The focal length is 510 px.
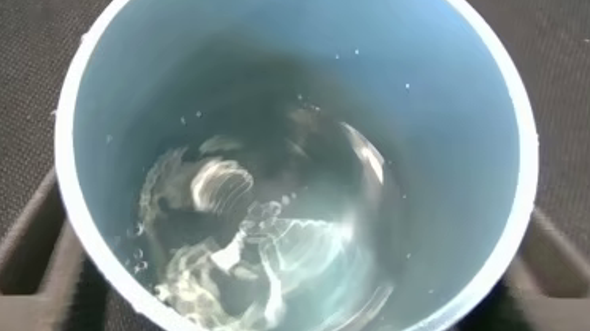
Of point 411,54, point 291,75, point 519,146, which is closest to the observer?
point 519,146

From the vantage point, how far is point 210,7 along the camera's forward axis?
10.3 centimetres

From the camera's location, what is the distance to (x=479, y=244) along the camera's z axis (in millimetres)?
86

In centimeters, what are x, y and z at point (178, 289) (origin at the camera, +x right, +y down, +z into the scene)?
(-3.3, 3.5, 14.1)

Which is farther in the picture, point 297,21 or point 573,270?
point 297,21

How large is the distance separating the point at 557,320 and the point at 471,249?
1.5 centimetres

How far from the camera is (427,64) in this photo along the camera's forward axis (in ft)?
0.346

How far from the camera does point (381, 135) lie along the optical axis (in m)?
0.129

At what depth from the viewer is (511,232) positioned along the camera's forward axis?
80mm

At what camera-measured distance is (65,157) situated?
0.073m

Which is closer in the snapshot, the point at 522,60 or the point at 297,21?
the point at 297,21

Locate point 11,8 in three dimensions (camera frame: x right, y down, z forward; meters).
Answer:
(-0.112, -0.062, 0.188)

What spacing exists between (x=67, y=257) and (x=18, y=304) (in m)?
0.011

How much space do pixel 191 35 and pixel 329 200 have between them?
0.064m

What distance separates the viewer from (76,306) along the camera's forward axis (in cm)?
7.7

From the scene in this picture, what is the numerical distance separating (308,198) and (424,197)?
0.136ft

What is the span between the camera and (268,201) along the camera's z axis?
15.3cm

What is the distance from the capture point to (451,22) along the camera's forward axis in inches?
3.75

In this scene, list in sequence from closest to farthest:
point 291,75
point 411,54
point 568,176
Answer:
point 411,54 → point 291,75 → point 568,176

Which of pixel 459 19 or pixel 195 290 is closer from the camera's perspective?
pixel 459 19

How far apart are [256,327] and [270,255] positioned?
20 millimetres

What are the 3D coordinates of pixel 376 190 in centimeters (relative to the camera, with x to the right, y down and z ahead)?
(2.0, 0.7, 13.7)

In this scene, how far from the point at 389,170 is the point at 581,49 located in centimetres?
12.8
